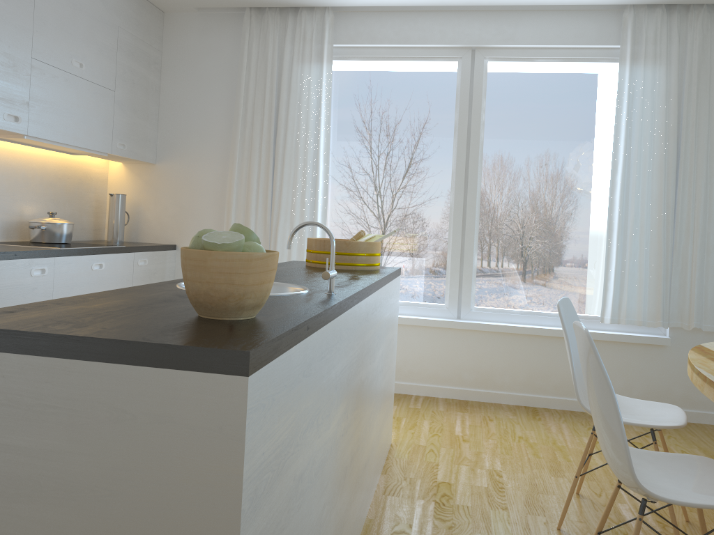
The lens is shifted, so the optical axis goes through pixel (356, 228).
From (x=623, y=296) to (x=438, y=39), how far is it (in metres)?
2.14

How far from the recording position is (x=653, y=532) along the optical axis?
2.46 m

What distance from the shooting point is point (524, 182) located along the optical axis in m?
4.31

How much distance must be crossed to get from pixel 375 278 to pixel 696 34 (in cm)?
297

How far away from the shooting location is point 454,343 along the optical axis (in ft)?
14.1

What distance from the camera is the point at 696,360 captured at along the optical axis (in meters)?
2.30

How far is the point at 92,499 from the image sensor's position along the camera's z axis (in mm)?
1008

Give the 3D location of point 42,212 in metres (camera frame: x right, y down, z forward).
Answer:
(-2.05, -0.10, 4.03)

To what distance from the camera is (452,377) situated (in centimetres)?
429

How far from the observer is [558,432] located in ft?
12.0

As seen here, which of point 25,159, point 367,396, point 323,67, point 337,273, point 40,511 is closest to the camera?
point 40,511

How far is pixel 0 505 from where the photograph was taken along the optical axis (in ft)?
3.40

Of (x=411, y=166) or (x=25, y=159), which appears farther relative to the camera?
(x=411, y=166)

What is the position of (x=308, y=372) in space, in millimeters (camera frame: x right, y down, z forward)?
(-106, 316, 1356)

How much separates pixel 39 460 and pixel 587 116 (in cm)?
402

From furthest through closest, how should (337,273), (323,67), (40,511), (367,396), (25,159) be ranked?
(323,67) > (25,159) > (337,273) > (367,396) > (40,511)

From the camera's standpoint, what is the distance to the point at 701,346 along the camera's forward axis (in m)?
2.62

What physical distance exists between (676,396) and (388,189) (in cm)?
237

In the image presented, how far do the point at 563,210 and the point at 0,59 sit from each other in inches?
138

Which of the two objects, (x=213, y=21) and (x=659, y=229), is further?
(x=213, y=21)

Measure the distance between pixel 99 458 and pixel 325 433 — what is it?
0.68m

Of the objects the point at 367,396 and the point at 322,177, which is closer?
the point at 367,396

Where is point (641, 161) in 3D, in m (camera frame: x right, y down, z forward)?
(1.85, -0.44, 4.02)
